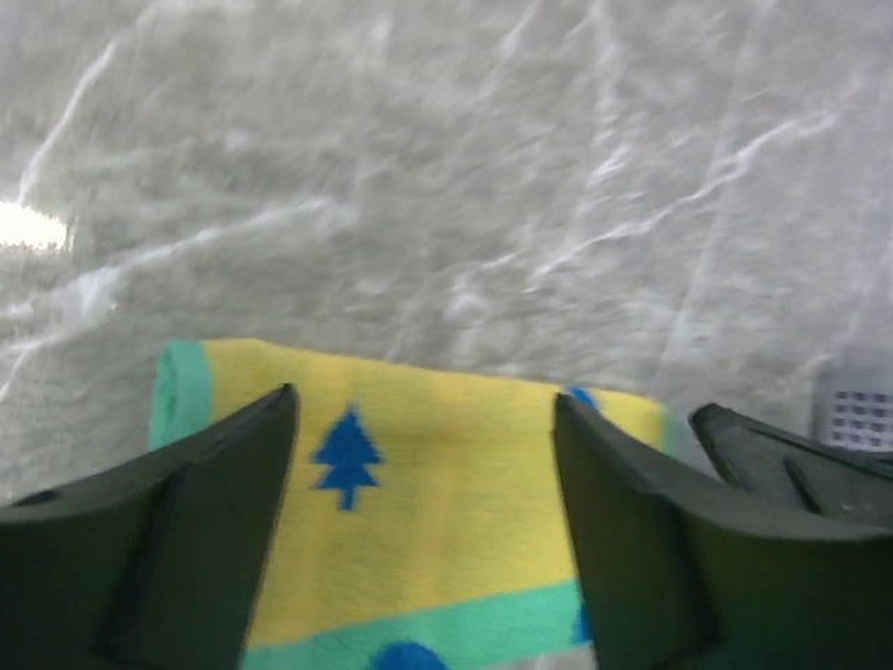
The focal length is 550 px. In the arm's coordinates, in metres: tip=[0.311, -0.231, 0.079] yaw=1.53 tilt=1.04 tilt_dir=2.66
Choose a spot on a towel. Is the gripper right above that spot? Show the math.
Towel: pixel (420, 552)
Spot straight below the gripper: (341, 389)
Error right in the image ≈ 0.034 m
Error up in the image ≈ -0.064 m
Image right, in the arm's axes = (cos(yaw), sin(yaw)) = (cos(1.53), sin(1.53)) = (0.041, 0.999)
Image up, in the arm's axes = (-sin(yaw), cos(yaw)) = (-0.999, 0.041)
Move = error right * image right + error up * image up = 0.034 * (0.041, 0.999) + (-0.064) * (-0.999, 0.041) = (0.065, 0.031) m
Target = tip + move = (0.311, -0.231) + (0.065, 0.031) = (0.376, -0.200) m
Distance to move = sqrt(0.065^2 + 0.031^2) = 0.072 m
Lined up (within 0.02 m)? 0.072 >= 0.02, so no
